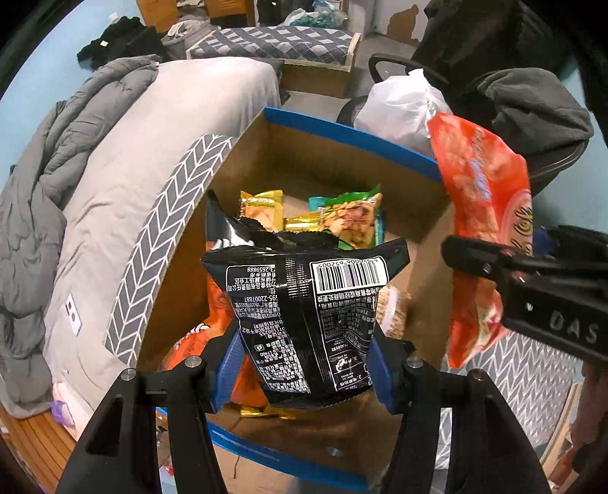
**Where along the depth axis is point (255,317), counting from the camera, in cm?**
9.8 centimeters

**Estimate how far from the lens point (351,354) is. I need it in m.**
0.103 meters

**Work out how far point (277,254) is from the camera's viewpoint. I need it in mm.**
95 millimeters

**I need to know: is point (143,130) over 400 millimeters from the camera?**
yes

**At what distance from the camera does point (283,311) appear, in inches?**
3.8 inches

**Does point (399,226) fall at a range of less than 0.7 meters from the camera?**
yes

